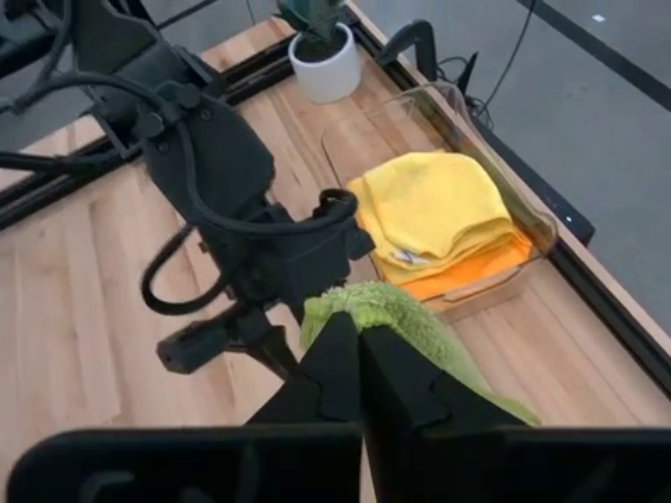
the spot at pixel (x=14, y=355) distance to camera ... 62.0 cm
distance from the spot at pixel (x=344, y=260) to the spot at pixel (x=597, y=84) ... 192.3 cm
orange towel in view ... Y
